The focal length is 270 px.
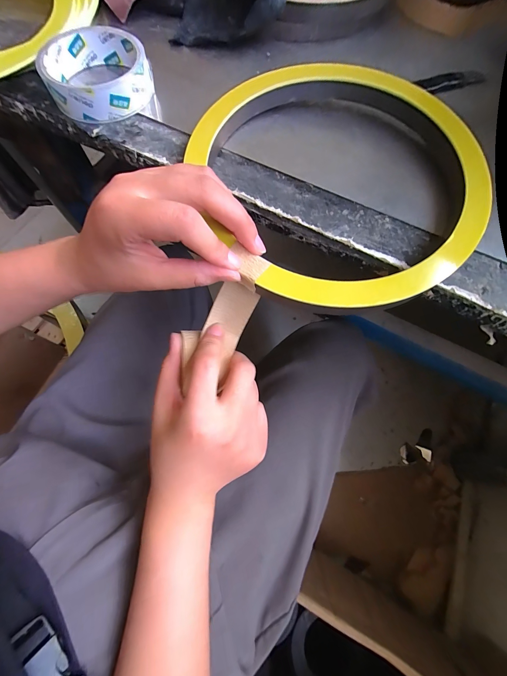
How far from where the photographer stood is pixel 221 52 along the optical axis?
0.287 meters

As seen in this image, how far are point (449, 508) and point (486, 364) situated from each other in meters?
0.677

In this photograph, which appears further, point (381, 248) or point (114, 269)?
point (381, 248)

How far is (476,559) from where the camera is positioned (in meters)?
0.730

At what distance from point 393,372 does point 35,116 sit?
3.625ft

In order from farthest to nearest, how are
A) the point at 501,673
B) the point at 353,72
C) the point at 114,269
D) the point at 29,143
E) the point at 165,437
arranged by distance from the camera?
the point at 501,673
the point at 29,143
the point at 353,72
the point at 165,437
the point at 114,269

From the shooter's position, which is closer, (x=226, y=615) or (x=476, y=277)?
(x=476, y=277)

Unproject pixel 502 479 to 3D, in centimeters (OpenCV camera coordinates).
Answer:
(59.2, 33.6, 65.1)

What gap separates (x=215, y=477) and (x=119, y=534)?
0.102 meters

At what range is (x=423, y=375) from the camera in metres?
0.987

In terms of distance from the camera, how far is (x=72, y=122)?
24.3 centimetres

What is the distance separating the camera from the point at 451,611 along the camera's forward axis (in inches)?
27.98

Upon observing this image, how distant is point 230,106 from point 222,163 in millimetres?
44

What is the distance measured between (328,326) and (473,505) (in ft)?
2.676

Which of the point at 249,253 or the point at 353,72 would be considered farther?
the point at 353,72

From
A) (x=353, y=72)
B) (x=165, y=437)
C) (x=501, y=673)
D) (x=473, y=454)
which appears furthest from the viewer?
(x=473, y=454)

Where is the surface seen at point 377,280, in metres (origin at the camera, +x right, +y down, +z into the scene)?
(0.082, -0.038, 0.182)

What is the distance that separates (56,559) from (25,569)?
0.065 feet

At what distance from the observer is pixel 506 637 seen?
0.607m

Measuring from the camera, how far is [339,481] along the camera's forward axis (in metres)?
0.868

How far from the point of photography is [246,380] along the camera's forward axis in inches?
7.95

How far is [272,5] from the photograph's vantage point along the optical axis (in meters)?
0.265

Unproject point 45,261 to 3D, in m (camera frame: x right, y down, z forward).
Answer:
(-0.150, -0.056, 0.198)
